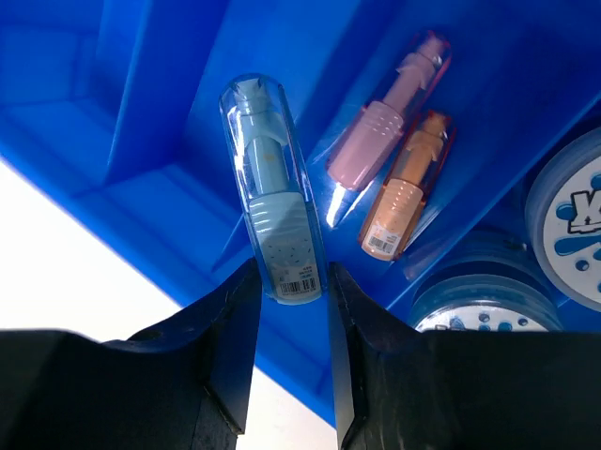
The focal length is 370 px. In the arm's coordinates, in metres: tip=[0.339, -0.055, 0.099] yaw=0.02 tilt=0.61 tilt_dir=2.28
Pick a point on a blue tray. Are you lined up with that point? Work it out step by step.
Blue tray: pixel (111, 83)
Spot straight below the gripper: (294, 269)
Offset right in the image ≈ -0.178 m
Offset up in the image ≈ 0.064 m
Image right, in the arm's axes = (cos(yaw), sin(yaw)) = (cos(0.02), sin(0.02)) = (1.000, 0.020)
Image up, in the arm's axes = (-sin(yaw), cos(yaw)) = (-0.020, 1.000)
Move = offset right * image right + offset up * image up = -0.178 * (1.000, 0.020) + 0.064 * (-0.020, 1.000) = (-0.179, 0.060) m
New position = tip + move = (0.339, -0.055) + (-0.179, 0.060) = (0.160, 0.005) m
Distance to move = sqrt((-0.179)^2 + 0.060^2) = 0.189 m
Lined up (within 0.02 m)? 0.189 >= 0.02, so no
